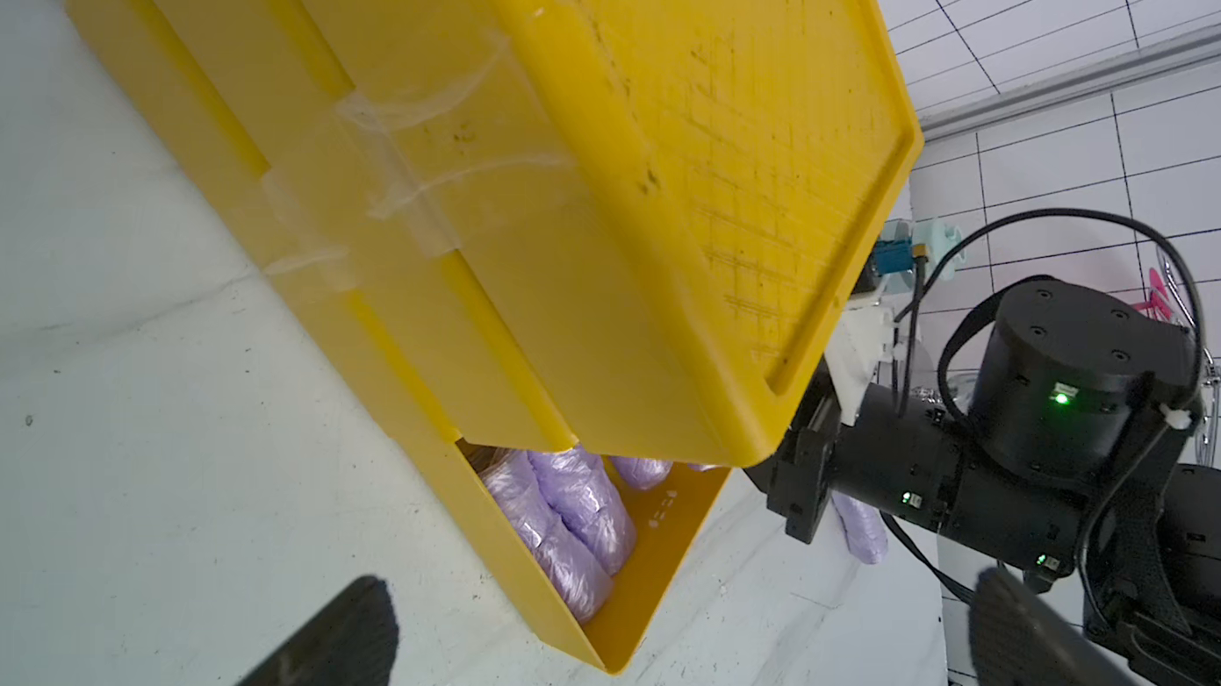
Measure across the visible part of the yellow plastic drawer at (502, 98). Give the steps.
True span ≈ 24.8 cm
Endpoints: (224, 98), (906, 98)
Span in the image = 906 − 224 = 682 px
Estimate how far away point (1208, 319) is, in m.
0.65
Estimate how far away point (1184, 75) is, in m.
0.71
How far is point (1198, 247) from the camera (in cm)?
67.0
